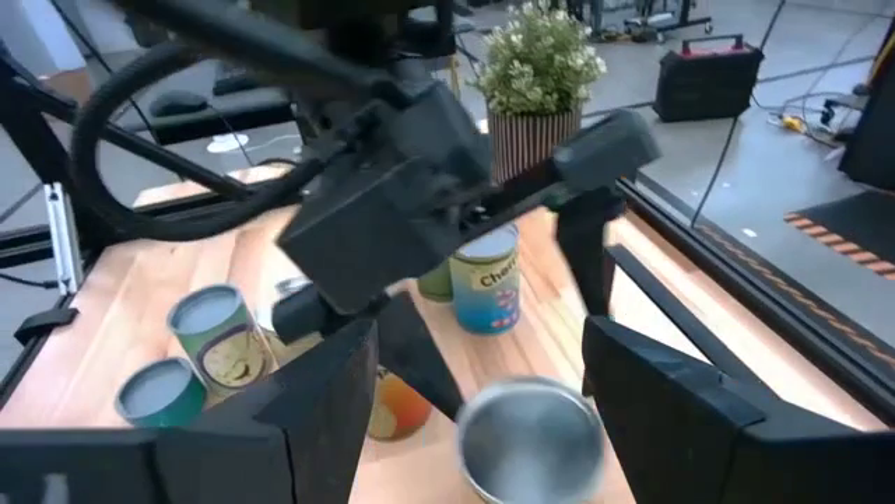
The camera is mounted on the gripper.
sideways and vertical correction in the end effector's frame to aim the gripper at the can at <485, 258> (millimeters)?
It's 25 mm to the right and 85 mm down.
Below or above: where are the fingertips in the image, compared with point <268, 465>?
The fingertips appear above point <268, 465> in the image.
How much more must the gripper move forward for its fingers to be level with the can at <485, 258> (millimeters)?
Around 270 mm to go.
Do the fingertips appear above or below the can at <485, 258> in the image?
In the image, the fingertips are below the can at <485, 258>.
